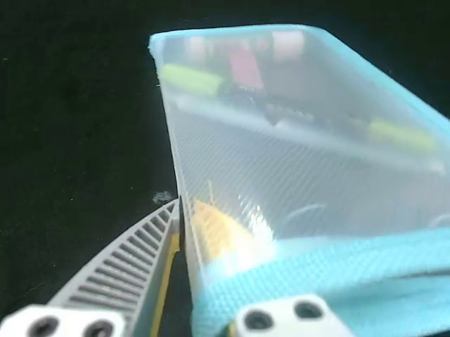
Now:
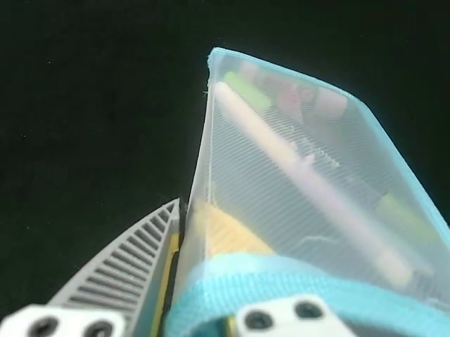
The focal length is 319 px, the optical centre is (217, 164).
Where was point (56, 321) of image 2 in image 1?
on the gripper
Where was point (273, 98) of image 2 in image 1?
[223, 70]
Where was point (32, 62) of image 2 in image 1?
out of view
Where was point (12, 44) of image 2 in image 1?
out of view
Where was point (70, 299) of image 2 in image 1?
on the gripper
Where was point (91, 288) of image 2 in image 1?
on the gripper
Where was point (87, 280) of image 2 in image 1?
on the gripper
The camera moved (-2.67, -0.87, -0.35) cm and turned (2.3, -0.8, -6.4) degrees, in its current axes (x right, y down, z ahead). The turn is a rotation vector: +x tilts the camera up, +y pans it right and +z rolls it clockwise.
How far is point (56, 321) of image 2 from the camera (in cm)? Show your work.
Same point in image 1: it moves with the camera, so can't triangulate
Depth by eye ≈ 6.9 cm
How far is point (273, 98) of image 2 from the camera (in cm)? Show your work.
Same point in image 1: (223, 70)
Lens distortion: small
Corrected for the turn = (223, 70) rotated by (-2.3, 0.8, 6.4) degrees = (237, 85)
Disparity in x = 237 - 273 = -36 px
Pixels from centre = 237 - 217 = 20 px
Depth = (focal length * move right - pixels from centre * move ahead) / disparity = (319 * (-2.67) - 20 * (-0.35)) / (-36) = (-851.73 - (-7)) / (-36) = -844.73 / (-36) = 23.5 cm
